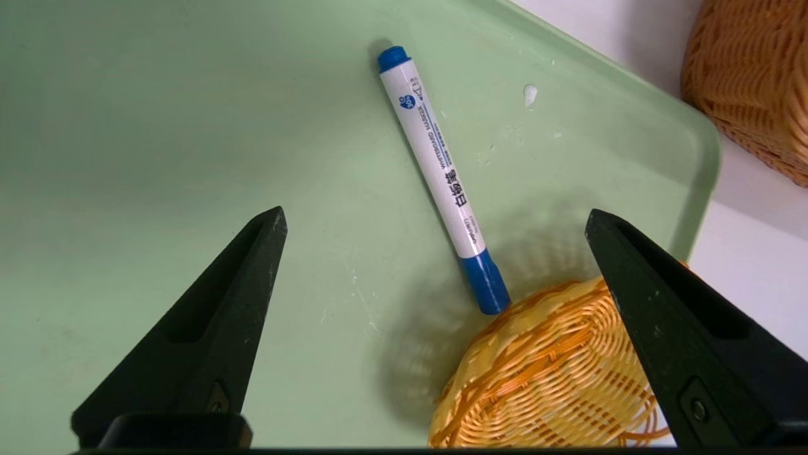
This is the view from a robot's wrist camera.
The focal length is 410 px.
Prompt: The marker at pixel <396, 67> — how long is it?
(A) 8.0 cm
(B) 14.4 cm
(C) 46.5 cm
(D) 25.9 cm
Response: B

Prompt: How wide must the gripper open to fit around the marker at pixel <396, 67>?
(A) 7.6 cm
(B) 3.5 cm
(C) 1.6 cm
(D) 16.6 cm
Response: C

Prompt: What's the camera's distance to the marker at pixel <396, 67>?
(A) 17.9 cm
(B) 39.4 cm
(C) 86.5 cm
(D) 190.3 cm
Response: A

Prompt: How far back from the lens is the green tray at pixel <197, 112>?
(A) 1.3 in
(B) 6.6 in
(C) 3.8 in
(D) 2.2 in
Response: B

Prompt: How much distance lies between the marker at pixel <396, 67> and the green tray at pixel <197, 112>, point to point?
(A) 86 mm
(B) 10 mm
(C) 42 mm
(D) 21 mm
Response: A

